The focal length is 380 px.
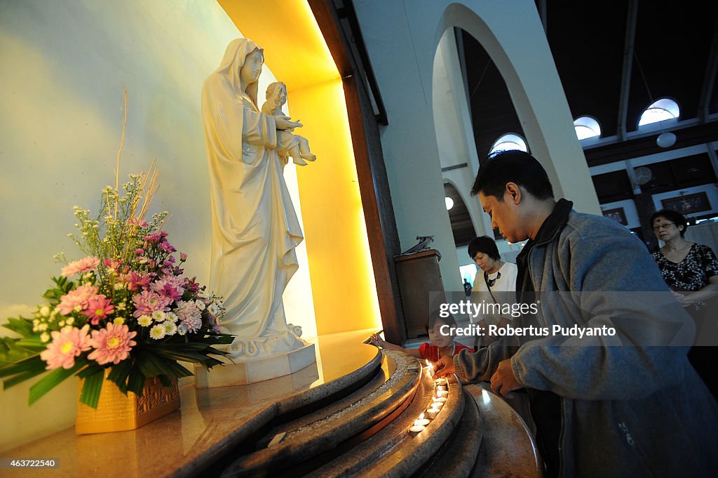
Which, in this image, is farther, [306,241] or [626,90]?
[626,90]

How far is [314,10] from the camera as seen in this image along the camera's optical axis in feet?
12.6

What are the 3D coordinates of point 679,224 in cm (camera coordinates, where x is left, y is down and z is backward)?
(-265, -12, -314)

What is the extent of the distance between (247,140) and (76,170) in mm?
939

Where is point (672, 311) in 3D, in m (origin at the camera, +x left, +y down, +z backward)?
(-0.70, 0.16, -0.85)

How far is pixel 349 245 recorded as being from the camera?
16.2 feet

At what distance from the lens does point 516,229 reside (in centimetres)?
126

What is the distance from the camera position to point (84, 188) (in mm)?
2064

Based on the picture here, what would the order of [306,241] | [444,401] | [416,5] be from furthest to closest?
[416,5] → [306,241] → [444,401]

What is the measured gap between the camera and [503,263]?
307 cm

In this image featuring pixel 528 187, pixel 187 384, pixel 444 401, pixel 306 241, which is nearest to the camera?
pixel 528 187

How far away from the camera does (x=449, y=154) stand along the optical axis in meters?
16.5

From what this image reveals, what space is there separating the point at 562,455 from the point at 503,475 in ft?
1.07

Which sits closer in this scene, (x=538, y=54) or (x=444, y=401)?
(x=444, y=401)

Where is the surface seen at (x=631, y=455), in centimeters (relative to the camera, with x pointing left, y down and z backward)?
(-68, 54, -94)

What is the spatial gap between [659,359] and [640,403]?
0.62ft

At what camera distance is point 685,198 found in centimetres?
1619

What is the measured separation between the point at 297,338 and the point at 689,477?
187 centimetres

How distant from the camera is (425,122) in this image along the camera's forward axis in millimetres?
6672

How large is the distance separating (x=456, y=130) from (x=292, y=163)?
40.7 ft

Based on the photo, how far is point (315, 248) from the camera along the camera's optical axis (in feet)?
16.7

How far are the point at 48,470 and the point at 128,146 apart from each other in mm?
1992

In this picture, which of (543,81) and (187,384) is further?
(543,81)
